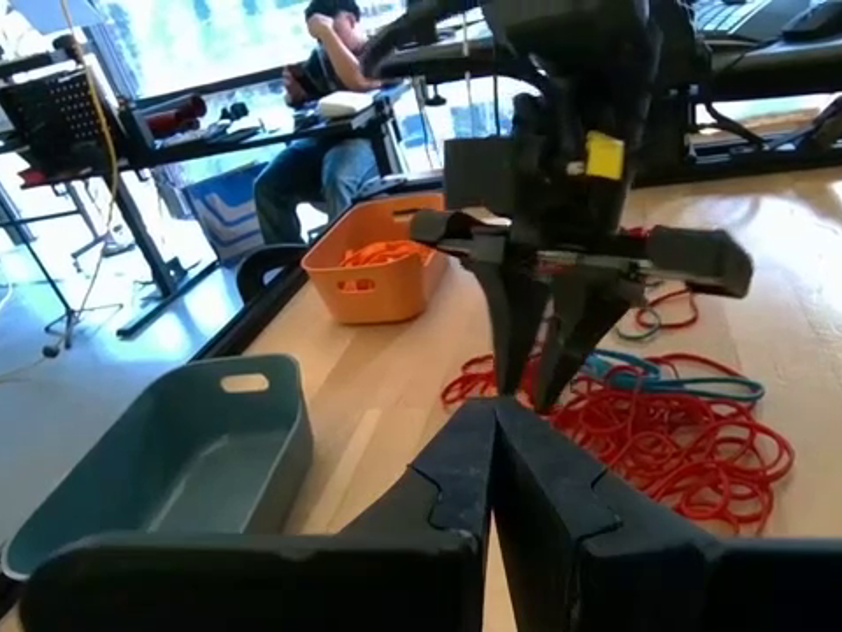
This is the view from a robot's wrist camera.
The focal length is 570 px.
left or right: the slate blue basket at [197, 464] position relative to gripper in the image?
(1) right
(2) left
2
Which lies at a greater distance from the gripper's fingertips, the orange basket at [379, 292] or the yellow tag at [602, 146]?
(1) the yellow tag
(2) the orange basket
2
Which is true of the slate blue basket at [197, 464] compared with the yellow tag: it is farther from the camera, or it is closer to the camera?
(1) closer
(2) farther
2
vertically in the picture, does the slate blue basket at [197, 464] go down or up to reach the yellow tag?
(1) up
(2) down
1
